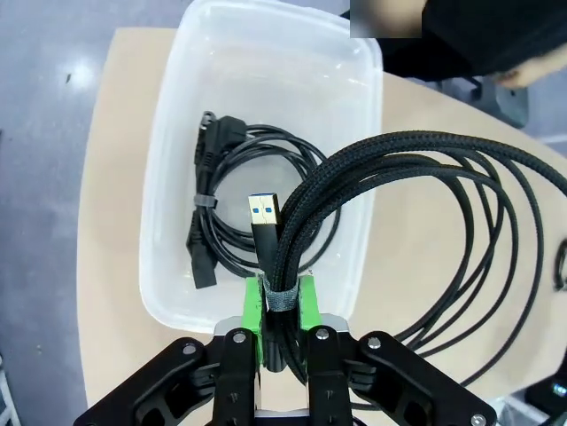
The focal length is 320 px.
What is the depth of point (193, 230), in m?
0.329
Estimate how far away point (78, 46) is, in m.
1.079
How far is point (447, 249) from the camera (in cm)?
47.6
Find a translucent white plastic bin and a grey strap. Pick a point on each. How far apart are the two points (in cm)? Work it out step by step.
Translucent white plastic bin: at (278, 64), depth: about 38.4 cm
Grey strap: at (201, 200), depth: about 31.2 cm
Offset in the image plane: about 19.7 cm
Depth offset = 38.4 - 31.2 = 7.2 cm
Straight-line distance = sqrt(offset in the image plane^2 + depth offset^2) = sqrt(19.7^2 + 7.2^2) = 21.0 cm
